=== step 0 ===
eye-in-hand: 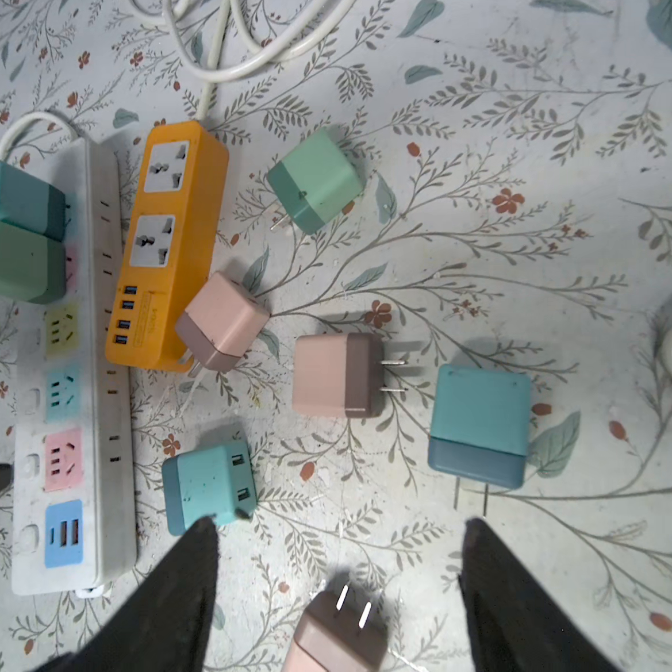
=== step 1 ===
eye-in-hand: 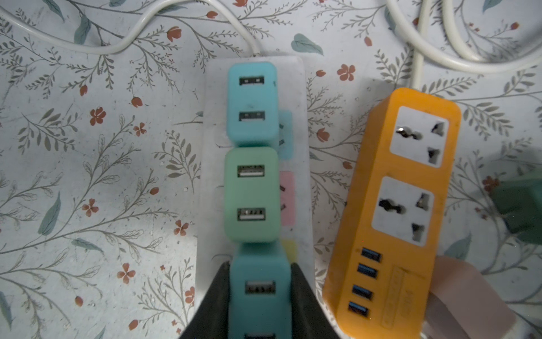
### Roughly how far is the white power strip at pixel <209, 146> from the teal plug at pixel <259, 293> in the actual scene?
~9.4 cm

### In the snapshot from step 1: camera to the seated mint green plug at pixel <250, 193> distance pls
~8.6 cm

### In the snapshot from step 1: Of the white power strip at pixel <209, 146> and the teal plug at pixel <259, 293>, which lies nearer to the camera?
the teal plug

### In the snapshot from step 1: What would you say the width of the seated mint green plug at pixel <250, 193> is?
~2.5 cm

